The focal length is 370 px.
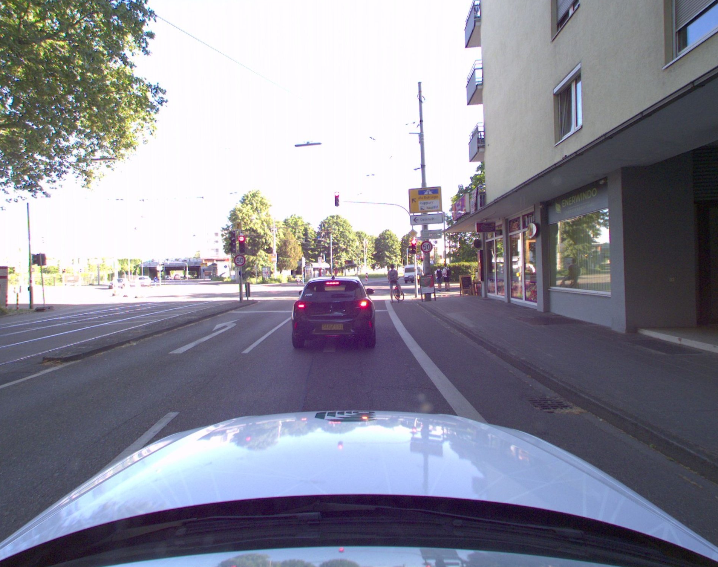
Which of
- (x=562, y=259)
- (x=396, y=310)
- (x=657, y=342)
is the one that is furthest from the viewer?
(x=396, y=310)

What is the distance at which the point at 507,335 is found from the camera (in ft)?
25.4

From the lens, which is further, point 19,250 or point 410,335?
point 19,250

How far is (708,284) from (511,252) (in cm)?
660

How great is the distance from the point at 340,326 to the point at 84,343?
526cm

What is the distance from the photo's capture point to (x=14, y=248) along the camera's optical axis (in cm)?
2910

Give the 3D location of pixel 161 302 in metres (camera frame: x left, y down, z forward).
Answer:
(11.37, 1.09, 20.35)

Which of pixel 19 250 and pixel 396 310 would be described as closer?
pixel 396 310

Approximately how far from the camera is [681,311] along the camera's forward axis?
732cm

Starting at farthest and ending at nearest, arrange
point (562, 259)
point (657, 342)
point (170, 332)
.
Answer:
point (562, 259) > point (170, 332) > point (657, 342)

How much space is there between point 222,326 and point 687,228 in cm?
1073

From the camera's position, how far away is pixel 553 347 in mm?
6490

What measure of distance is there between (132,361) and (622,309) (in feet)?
30.3

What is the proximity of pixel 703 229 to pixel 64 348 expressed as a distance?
514 inches

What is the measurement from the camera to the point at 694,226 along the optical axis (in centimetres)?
741

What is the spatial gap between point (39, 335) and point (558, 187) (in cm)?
1369

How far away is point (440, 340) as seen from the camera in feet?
26.4

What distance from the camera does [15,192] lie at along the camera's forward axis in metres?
19.1

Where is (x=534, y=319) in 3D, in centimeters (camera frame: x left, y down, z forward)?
(-442, 88, 955)

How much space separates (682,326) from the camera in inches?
286

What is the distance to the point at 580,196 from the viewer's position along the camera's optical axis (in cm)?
897

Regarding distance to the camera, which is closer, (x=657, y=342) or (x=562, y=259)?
(x=657, y=342)

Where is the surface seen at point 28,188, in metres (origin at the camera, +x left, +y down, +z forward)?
(19.64, -5.55, 20.46)
